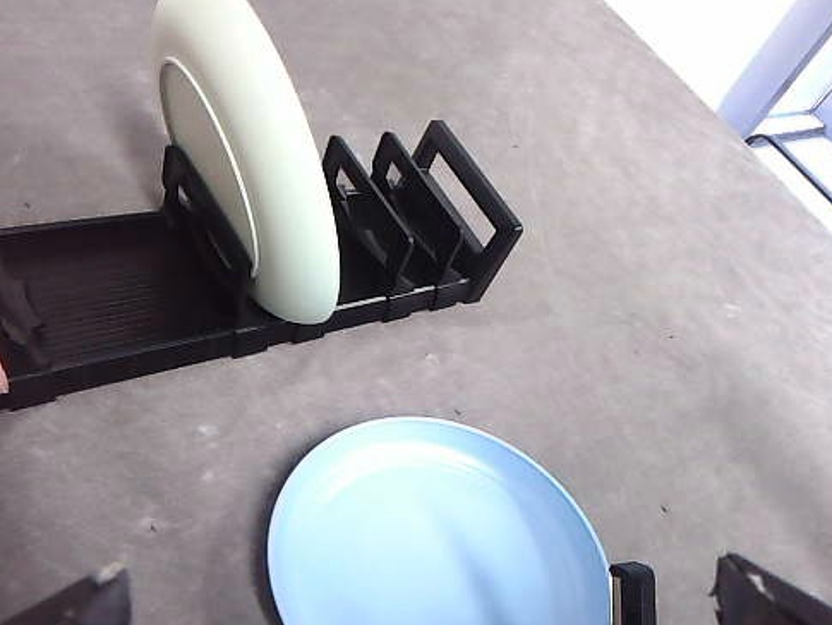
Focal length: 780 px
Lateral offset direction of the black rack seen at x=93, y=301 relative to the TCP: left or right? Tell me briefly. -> The black rack seen at x=93, y=301? left.
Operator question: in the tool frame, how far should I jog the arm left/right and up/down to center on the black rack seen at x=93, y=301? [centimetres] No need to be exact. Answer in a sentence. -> Move the gripper 20 cm left and 4 cm down.
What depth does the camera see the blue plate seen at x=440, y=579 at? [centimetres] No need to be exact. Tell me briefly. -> 45 cm or so.
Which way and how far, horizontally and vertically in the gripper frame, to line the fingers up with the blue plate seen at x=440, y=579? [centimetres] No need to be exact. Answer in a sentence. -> Go 1 cm right and 19 cm down.
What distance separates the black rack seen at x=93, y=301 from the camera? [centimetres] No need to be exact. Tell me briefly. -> 47 cm.
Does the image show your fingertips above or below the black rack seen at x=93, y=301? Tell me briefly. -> The fingertips appear below the black rack seen at x=93, y=301 in the image.
